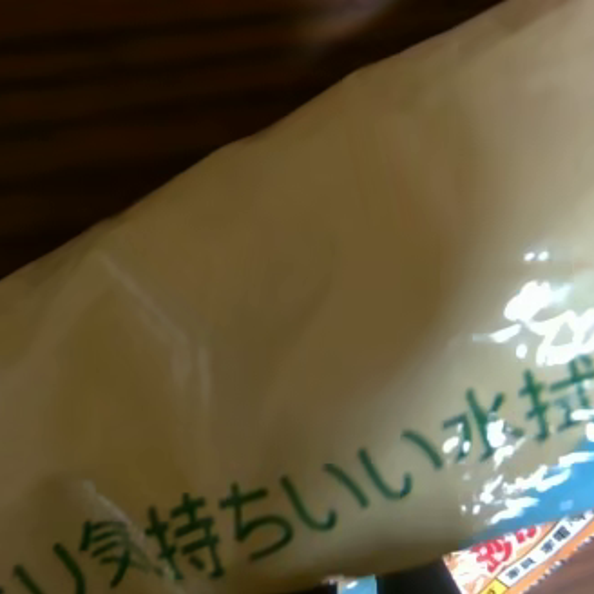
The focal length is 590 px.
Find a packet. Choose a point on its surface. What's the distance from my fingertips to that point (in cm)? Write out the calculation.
Where the fingertips would meet: at (338, 535), depth ≈ 9.5 cm
Packet: at (520, 290), depth ≈ 7.2 cm
Ahead = object depth - fingertip depth = 7.2 - 9.5 = -2.3 cm
Right of the fingertips ≈ 2.2 cm
Down from the fingertips ≈ -3.8 cm
Straight-line distance = √(ahead² + right² + down²) = √((-2.3)² + 2.2² + (-3.8)²) = 5.0 cm
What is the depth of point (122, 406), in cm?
7.1
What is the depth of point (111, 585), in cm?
7.3
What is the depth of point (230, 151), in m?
0.072
